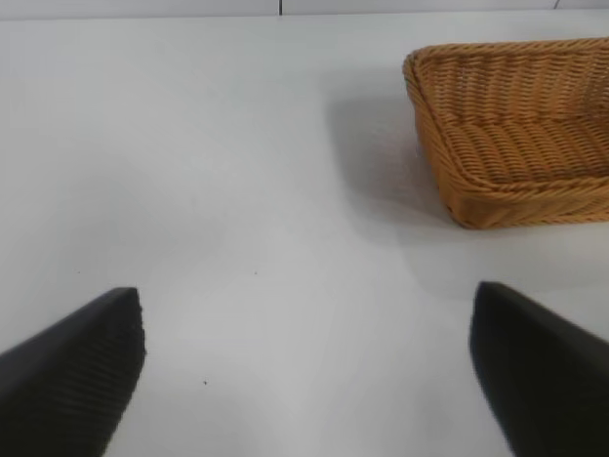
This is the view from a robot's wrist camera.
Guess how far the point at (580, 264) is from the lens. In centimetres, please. 43.6
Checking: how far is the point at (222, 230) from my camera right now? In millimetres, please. 445
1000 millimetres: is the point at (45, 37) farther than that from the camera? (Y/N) N
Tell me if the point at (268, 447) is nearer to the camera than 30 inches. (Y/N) Y
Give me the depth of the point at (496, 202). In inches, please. 14.7
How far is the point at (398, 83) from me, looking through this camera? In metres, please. 0.584
